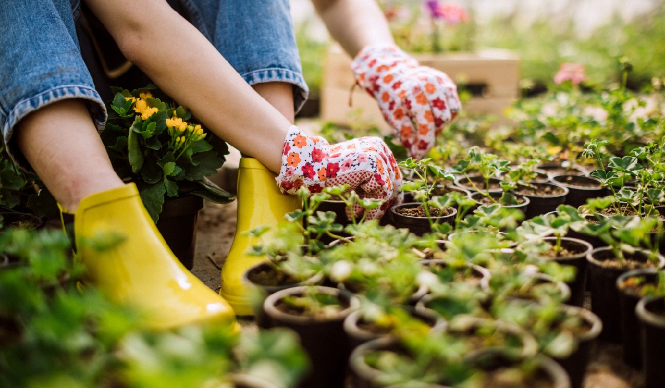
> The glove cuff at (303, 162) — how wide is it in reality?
0.08m.
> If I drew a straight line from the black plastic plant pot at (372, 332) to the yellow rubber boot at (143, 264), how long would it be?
0.32m.
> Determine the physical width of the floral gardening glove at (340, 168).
0.10m.
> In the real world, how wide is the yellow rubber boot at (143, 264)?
0.10m.
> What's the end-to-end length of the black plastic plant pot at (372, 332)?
0.11m.
